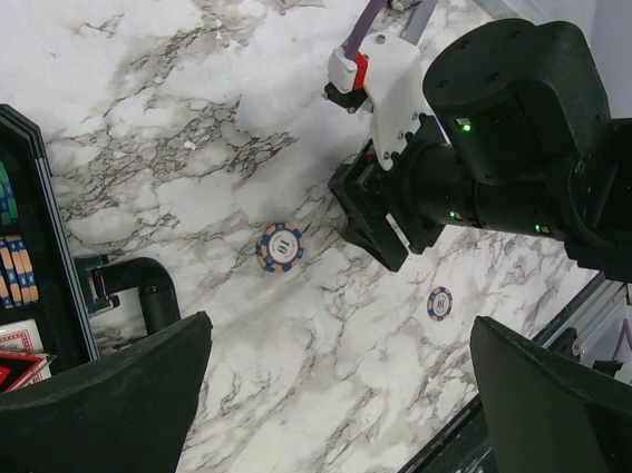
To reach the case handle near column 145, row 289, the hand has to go left.
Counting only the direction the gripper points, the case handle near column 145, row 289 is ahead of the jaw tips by 4 inches.
